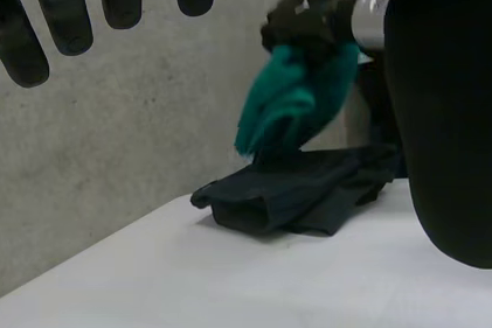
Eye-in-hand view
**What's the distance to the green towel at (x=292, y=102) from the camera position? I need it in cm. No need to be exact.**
That's 61 centimeters.

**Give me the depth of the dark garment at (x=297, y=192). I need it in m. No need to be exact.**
Around 0.57 meters.

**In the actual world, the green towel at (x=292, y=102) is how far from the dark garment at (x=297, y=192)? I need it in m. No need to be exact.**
Estimated: 0.13 meters.

